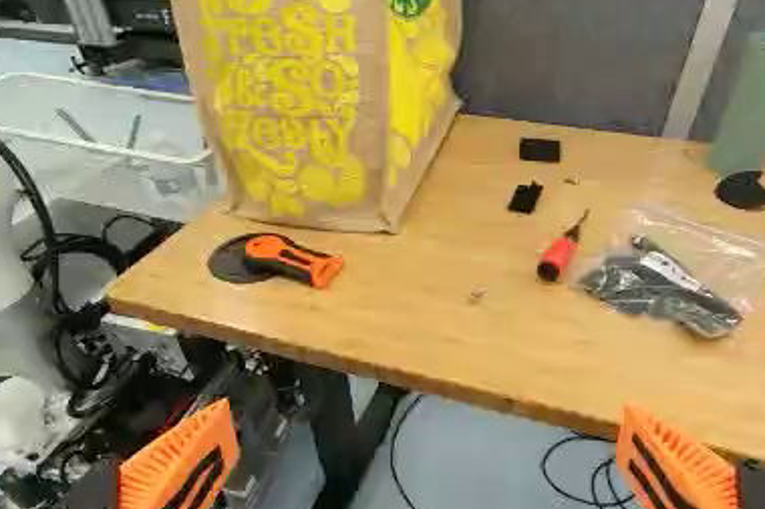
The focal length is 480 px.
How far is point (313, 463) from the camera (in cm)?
105.1
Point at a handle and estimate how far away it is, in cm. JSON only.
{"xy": [270, 252], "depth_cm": 48.5}
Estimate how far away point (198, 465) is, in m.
0.152
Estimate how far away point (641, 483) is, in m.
0.164
